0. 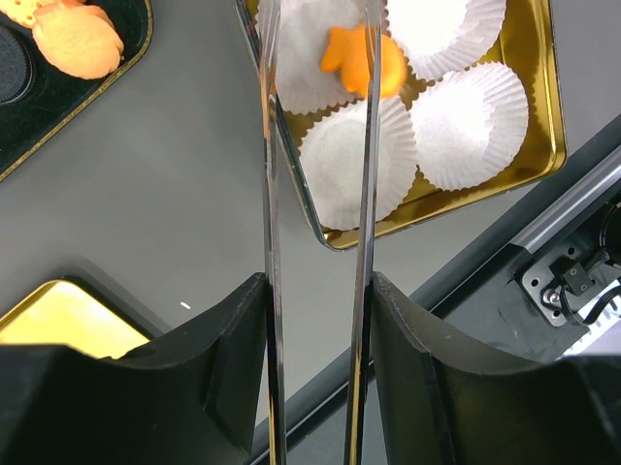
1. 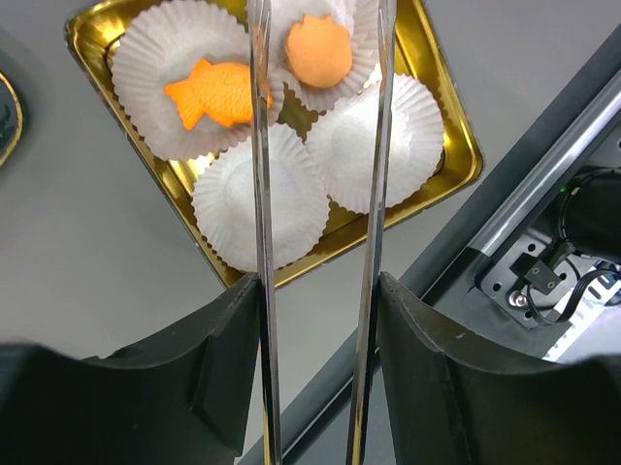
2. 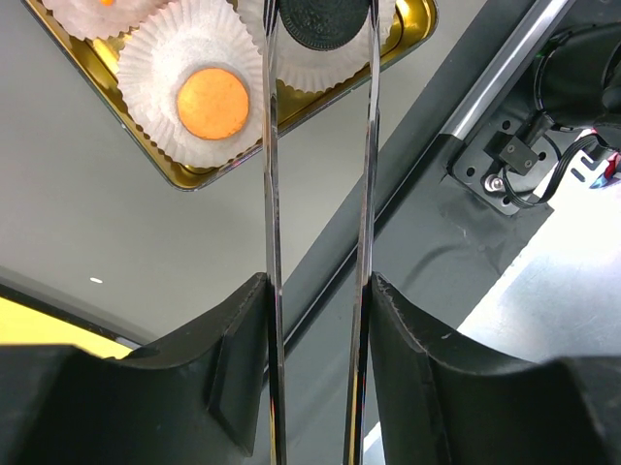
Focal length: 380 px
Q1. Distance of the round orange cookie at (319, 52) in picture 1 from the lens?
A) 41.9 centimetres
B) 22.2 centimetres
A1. B

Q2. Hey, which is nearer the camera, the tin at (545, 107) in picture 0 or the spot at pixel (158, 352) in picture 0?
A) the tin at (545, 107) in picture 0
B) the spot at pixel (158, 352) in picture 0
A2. B

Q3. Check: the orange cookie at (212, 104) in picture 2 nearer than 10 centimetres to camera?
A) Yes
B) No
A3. B

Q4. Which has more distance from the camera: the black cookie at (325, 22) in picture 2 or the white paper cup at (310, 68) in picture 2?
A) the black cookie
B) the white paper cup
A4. B

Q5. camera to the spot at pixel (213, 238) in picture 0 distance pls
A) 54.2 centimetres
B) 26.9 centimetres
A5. B

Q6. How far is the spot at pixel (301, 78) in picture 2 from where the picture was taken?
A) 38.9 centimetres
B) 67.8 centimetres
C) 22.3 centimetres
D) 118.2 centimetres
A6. C

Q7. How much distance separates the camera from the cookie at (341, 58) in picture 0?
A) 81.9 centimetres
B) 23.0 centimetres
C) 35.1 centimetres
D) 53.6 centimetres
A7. B

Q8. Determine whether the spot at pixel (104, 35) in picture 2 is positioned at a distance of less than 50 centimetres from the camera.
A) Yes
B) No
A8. A

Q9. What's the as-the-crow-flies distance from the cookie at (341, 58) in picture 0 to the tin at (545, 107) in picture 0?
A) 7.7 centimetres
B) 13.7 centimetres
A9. B

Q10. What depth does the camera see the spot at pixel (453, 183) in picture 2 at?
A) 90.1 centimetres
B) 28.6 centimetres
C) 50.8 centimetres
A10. B

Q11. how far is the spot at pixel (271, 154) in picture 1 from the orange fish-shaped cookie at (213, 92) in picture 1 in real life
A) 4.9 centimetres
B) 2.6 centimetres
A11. A

